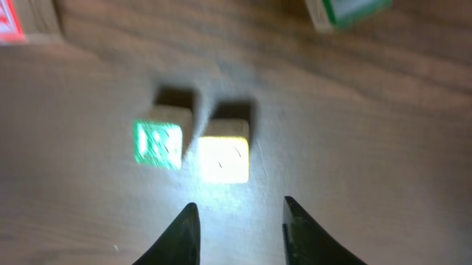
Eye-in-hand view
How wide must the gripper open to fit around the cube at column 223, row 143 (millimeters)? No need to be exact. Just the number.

30

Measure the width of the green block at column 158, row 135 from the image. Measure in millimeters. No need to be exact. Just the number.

30

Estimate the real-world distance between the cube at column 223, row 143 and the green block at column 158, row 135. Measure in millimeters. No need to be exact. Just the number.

40

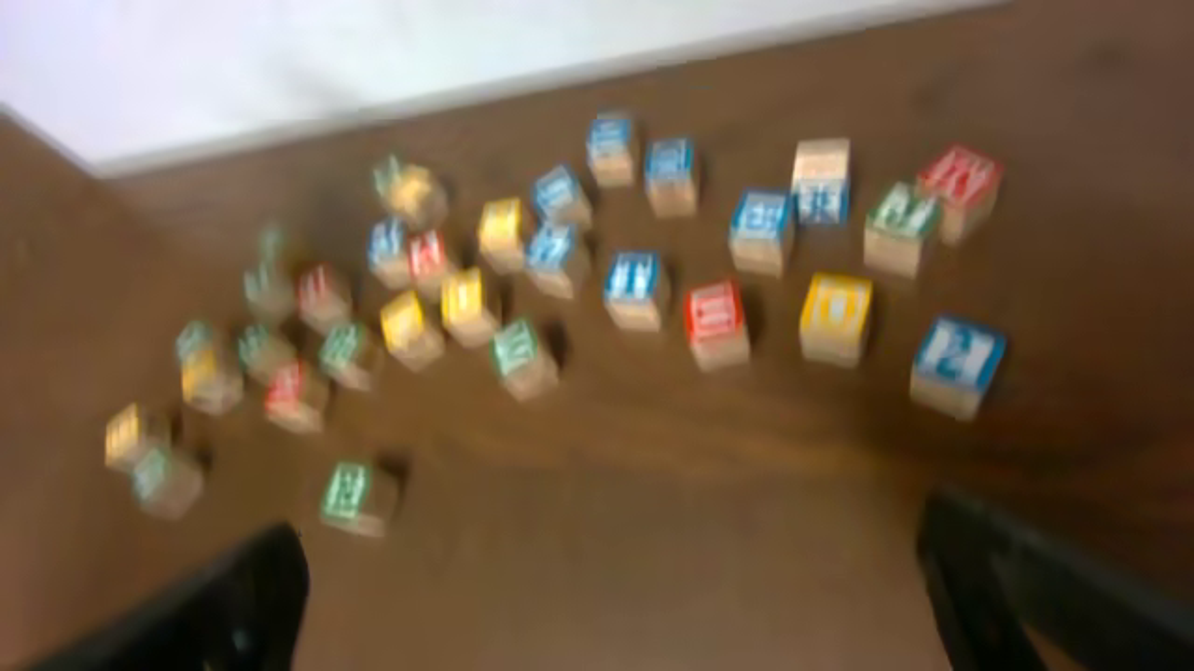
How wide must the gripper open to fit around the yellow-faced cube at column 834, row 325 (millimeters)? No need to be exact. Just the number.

32

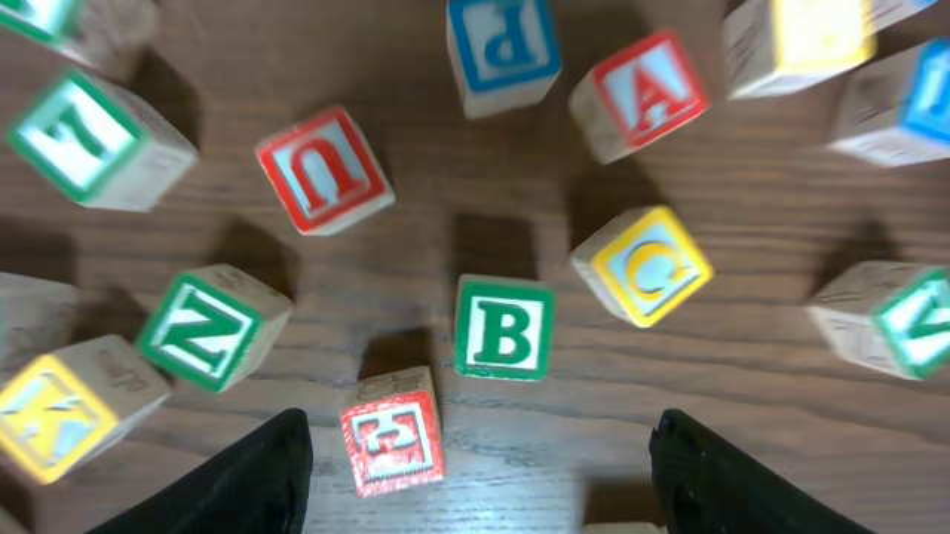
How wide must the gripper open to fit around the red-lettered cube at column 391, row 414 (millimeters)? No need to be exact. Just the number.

30

